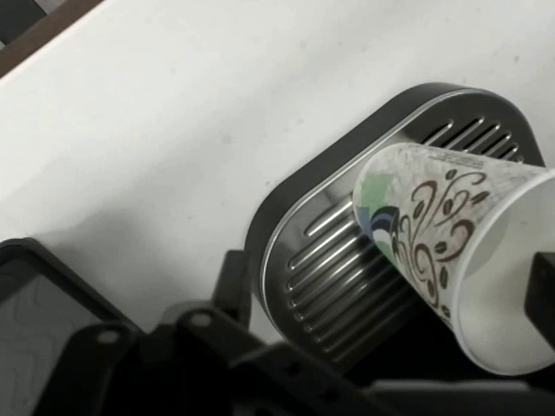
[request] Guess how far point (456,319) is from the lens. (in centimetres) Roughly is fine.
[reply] 19 cm
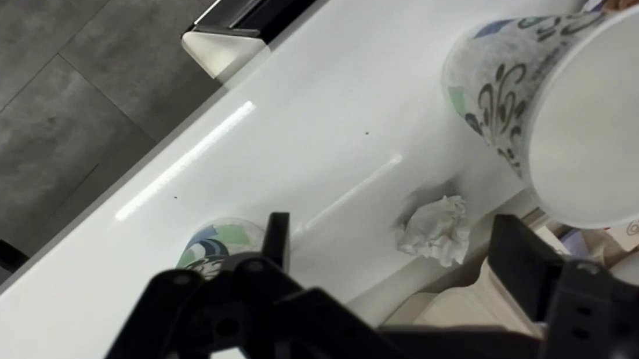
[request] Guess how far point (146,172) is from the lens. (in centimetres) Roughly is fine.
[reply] 27 cm
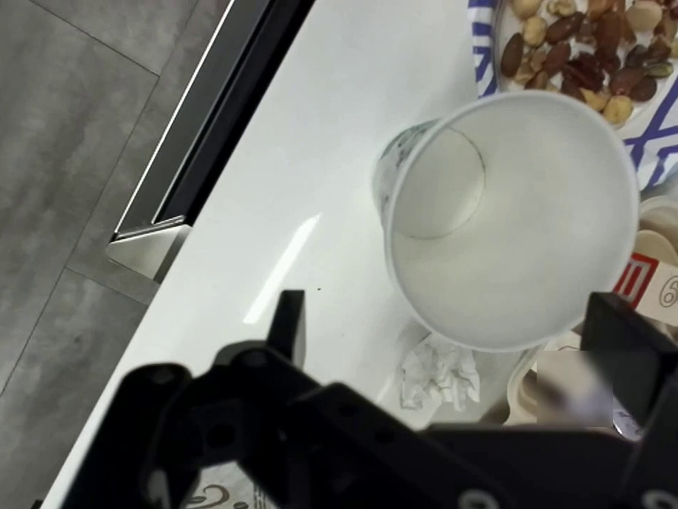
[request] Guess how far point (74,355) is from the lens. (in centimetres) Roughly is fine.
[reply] 123 cm
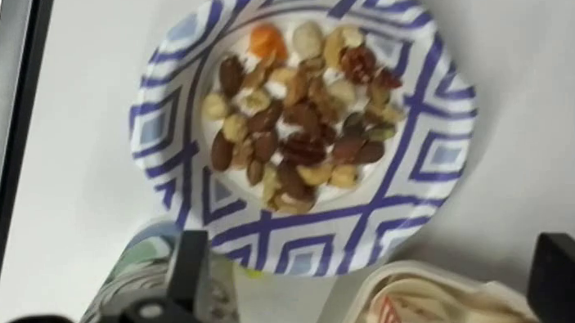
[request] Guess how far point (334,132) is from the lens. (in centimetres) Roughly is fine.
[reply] 31 cm
